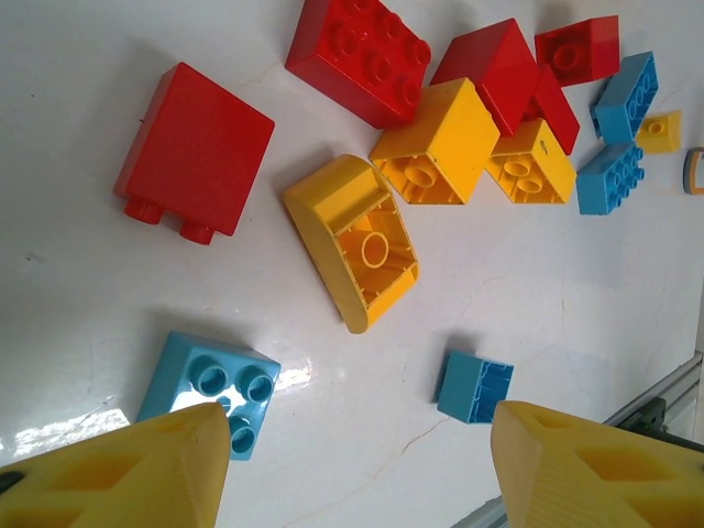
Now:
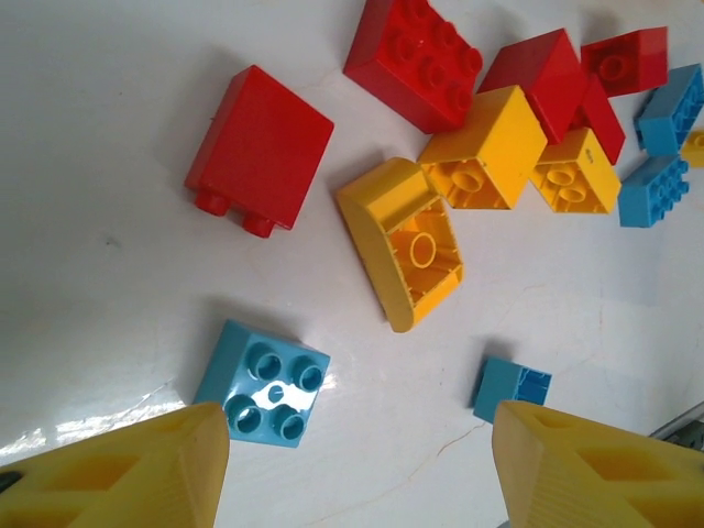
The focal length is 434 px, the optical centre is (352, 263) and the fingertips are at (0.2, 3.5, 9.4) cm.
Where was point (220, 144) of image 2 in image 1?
[148, 148]
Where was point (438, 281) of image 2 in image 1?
[392, 280]
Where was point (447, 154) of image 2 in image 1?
[398, 150]
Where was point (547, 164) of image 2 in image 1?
[502, 156]
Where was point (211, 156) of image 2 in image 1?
[138, 162]
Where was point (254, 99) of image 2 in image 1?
[184, 99]
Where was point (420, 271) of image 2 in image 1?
[373, 271]
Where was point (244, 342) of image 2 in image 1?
[186, 357]
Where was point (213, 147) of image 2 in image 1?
[140, 153]
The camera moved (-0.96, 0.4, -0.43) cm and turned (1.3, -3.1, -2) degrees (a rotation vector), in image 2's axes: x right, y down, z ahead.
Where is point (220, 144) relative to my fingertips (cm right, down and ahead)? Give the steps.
In image 1: (148, 148)
Lens distortion: small
With the camera's turn undone = (148, 148) rotated by (-1.3, 3.1, 2) degrees = (181, 155)
Parallax in x = 181 - 220 = -39 px
Pixels from centre = 181 - 352 = -171 px
Depth = (focal length * move right - pixels from centre * move ahead) / parallax = (434 * (-0.96) - (-171) * (-0.43)) / (-39) = (-416.64 - 73.53) / (-39) = -490.17 / (-39) = 12.6 cm
Right of the camera = (x - centre x) * depth / focal length = (220 - 352) * 12.6 / 434 = -3.8 cm
Down from the camera = (y - centre y) * depth / focal length = (144 - 263) * 12.6 / 434 = -3.5 cm
Offset = (right, down, depth) - fingertips = (-3.8, -3.5, 12.6) - (0.2, 3.5, 9.4) = (-4.0, -7.0, 3.2) cm
Is that point where the fingertips would close? no
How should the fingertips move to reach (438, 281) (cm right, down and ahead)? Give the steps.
In image 1: (392, 280)
Lens distortion: small
With the camera's turn undone = (392, 280) rotated by (-1.3, 3.1, 2) degrees = (415, 292)
Parallax in x = 415 - 438 = -23 px
Pixels from centre = 415 - 352 = 63 px
Depth = (focal length * move right - pixels from centre * move ahead) / parallax = (434 * (-0.96) - 63 * (-0.43)) / (-23) = (-416.64 - (-27.09)) / (-23) = -389.55 / (-23) = 16.9 cm
Right of the camera = (x - centre x) * depth / focal length = (438 - 352) * 16.9 / 434 = 3.3 cm
Down from the camera = (y - centre y) * depth / focal length = (281 - 263) * 16.9 / 434 = 0.7 cm
Offset = (right, down, depth) - fingertips = (3.3, 0.7, 16.9) - (0.2, 3.5, 9.4) = (3.1, -2.8, 7.5) cm
Is that point where the fingertips would close? no
